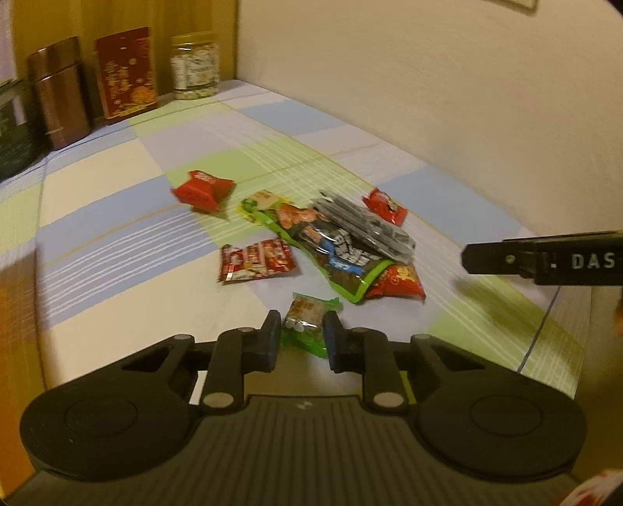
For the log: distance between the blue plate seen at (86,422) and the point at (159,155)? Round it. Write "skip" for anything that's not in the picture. skip
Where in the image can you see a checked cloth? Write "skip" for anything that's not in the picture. (117,233)
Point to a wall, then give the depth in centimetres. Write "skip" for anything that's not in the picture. (467,97), 28 centimeters
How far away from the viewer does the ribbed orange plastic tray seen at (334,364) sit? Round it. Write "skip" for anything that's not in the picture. skip
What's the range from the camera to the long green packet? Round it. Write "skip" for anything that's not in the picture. Around 21 centimeters
